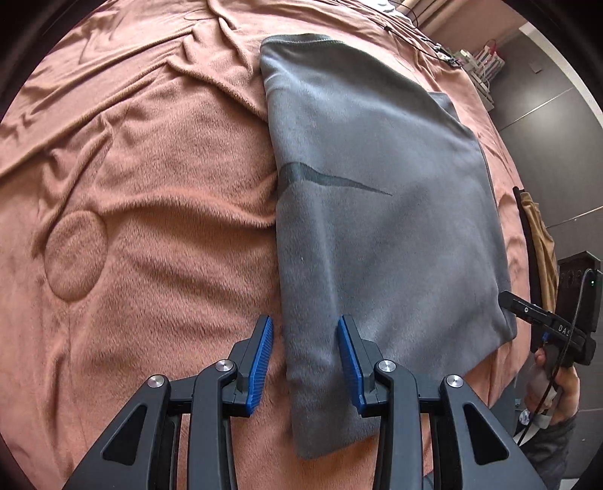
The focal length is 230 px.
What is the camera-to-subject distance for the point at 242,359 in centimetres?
8.7

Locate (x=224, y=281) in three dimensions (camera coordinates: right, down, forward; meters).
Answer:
(-0.042, 0.010, 0.120)

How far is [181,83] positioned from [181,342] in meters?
0.197

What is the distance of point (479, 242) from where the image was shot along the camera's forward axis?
7.14 inches

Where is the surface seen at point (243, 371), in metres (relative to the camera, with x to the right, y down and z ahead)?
(-0.022, 0.041, 0.079)

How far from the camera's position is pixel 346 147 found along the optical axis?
15.6 cm

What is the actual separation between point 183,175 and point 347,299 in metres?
0.125

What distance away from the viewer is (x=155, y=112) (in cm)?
12.1

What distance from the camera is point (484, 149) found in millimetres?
340

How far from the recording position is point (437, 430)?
0.189 ft

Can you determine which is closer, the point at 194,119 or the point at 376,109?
the point at 194,119

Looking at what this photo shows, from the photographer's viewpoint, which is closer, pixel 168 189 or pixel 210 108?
pixel 168 189

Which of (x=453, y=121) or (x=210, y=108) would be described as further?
(x=453, y=121)

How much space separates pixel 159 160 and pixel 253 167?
6.2 cm

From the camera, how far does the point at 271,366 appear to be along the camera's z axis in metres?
0.119

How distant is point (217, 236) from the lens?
122 mm

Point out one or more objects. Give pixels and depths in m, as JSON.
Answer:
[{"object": "bed", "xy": [151, 188], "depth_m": 0.108}]

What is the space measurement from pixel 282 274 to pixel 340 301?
0.037 meters
